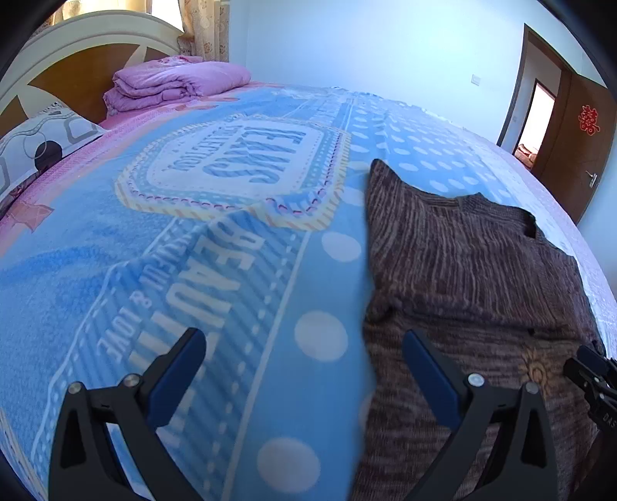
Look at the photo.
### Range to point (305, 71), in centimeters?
148.6 cm

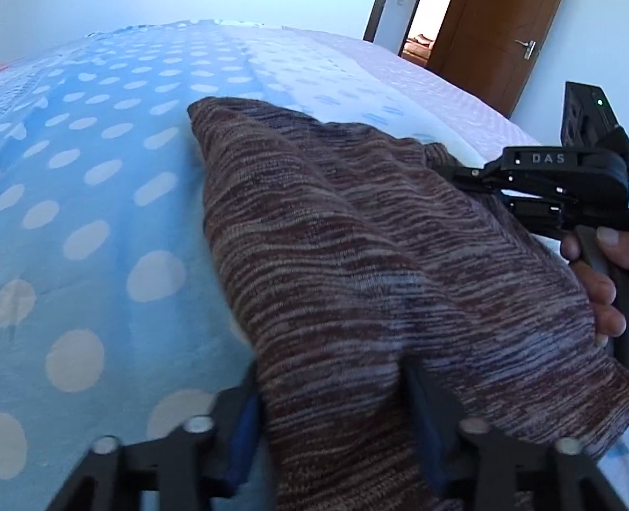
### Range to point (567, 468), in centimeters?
4.5 cm

